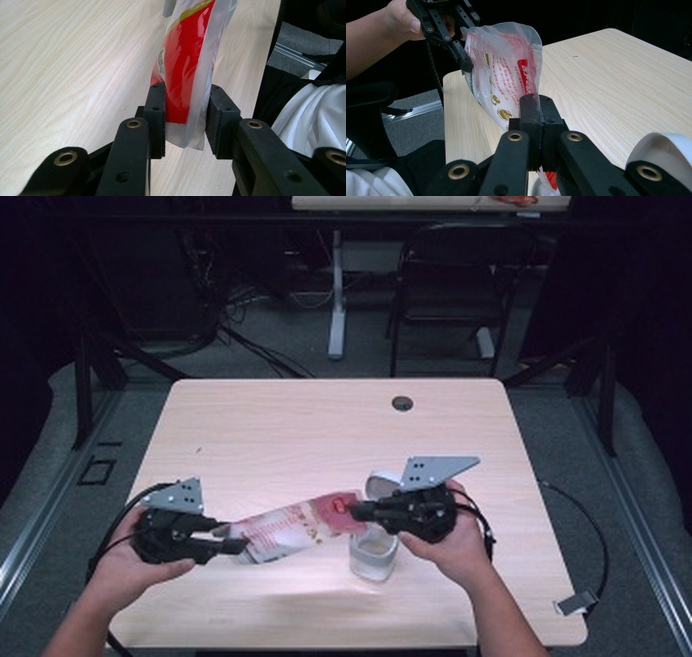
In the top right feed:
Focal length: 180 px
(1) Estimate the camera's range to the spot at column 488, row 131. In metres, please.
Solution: 0.348 m
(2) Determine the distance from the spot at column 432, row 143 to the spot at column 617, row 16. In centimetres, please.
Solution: 149.0 cm
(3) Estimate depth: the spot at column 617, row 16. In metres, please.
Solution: 1.326 m
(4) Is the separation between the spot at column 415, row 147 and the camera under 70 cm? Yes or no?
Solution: no
